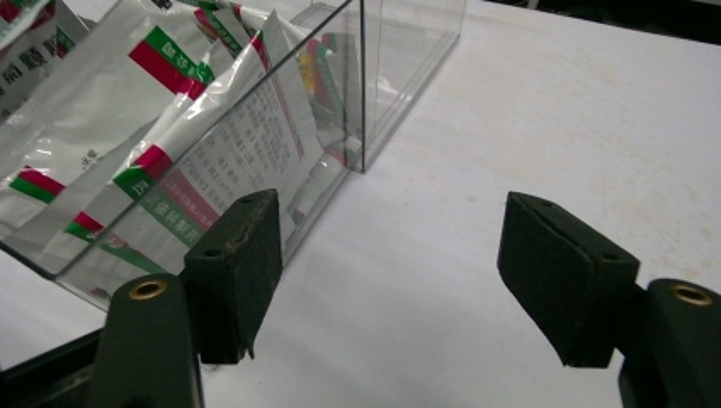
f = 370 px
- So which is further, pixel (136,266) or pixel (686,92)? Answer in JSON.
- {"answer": "pixel (686,92)"}
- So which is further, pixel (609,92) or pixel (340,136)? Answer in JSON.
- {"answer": "pixel (609,92)"}
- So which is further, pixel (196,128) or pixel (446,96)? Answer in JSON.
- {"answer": "pixel (446,96)"}
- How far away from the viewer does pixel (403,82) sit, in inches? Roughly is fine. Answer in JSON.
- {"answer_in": 10}
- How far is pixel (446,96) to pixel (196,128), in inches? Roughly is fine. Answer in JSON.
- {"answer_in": 8}
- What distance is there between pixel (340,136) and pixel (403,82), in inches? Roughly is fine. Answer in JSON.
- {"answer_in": 4}
